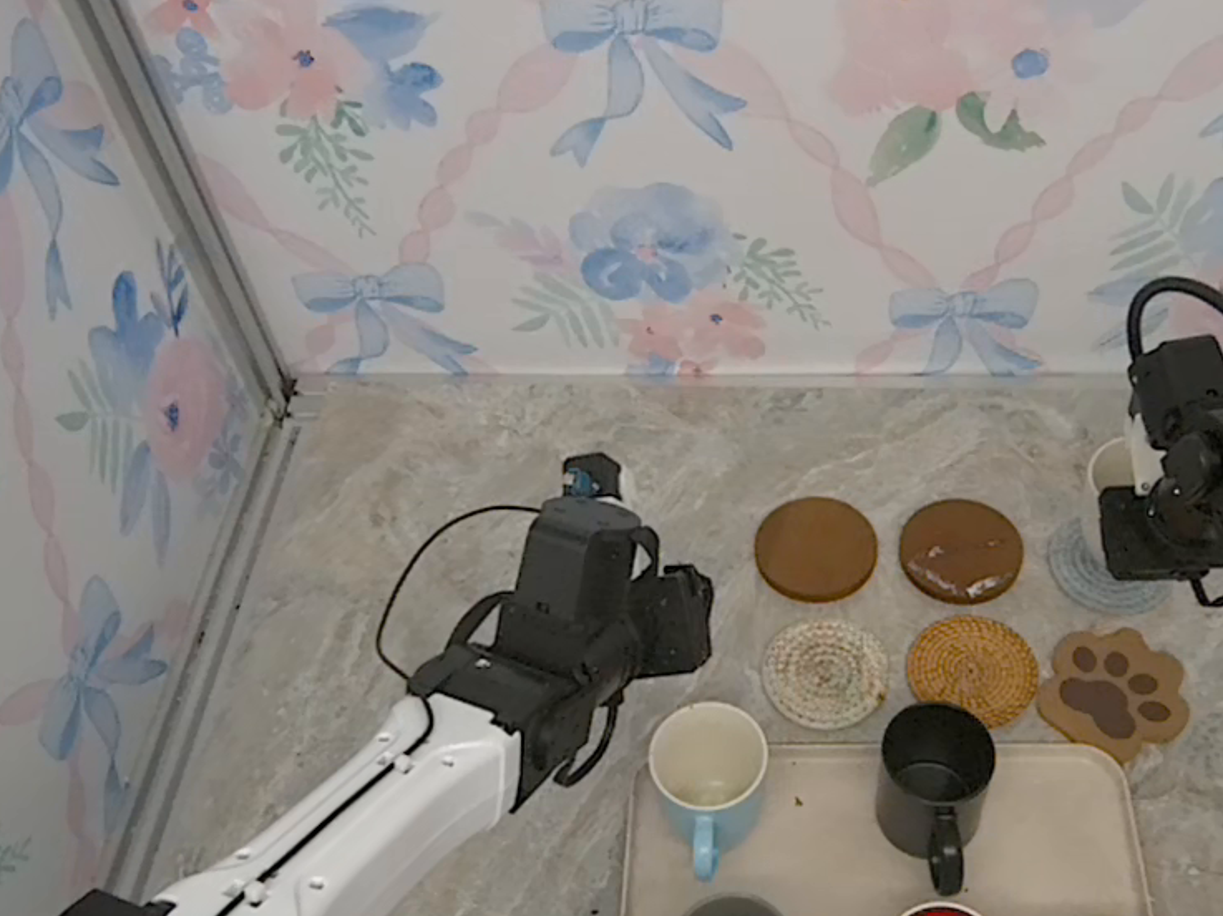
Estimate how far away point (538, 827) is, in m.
0.936
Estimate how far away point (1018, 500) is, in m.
1.144
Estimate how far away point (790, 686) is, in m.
1.010
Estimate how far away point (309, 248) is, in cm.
114.3
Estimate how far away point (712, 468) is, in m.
1.166
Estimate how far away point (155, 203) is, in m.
1.057
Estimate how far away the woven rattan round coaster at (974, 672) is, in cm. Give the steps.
Physical span ≈ 10.9 cm
Edges: (908, 672), (1039, 672)
Span in the image = 1039 - 908 = 131 px
Focal length ≈ 1240 px
Depth = focal length * physical span / span in the image = 1240 * 10.9 / 131 = 103.2 cm
